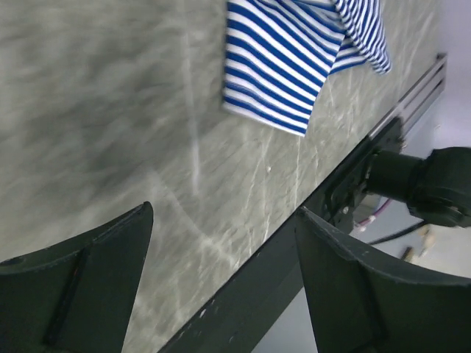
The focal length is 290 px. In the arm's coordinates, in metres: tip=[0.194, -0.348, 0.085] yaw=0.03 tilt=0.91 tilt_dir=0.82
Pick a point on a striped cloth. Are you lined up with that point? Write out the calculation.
Striped cloth: pixel (285, 45)
Spot straight below the gripper: (156, 181)
Offset right in the picture ≈ 0.109 m
Offset up in the picture ≈ 0.097 m
Picture right, in the arm's axes = (cos(yaw), sin(yaw)) = (cos(0.03), sin(0.03)) = (1.000, 0.030)
Picture up, in the arm's axes = (-sin(yaw), cos(yaw)) = (-0.030, 1.000)
Move = offset right × picture right + offset up × picture up = 0.109 × (1.000, 0.030) + 0.097 × (-0.030, 1.000) = (0.106, 0.100) m
New position = tip + move = (0.194, -0.348) + (0.106, 0.100) = (0.300, -0.248) m
Length of the move = √(0.106² + 0.100²) = 0.146 m
Lined up (within 0.02 m)? 0.146 ≥ 0.02, so no
